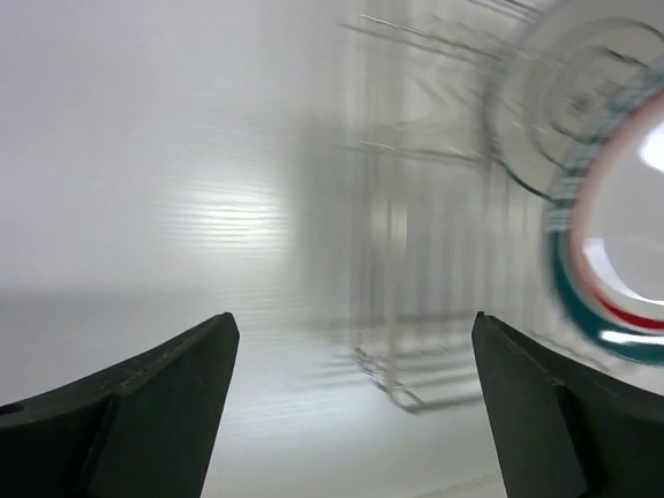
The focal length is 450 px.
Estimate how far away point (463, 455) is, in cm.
50.7
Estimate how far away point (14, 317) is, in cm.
29.5
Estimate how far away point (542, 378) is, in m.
0.09
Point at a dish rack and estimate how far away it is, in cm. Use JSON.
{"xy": [446, 243], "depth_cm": 47.4}
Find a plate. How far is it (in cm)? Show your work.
Position in the image: (641, 214)
Opposite edges: (641, 76), (641, 361)
Size in pixels = 361 - 76 = 285 px
True size ~ 15.9 cm
Distance = focal length * true size / size in pixels = 450 * 15.9 / 285 = 25.1 cm
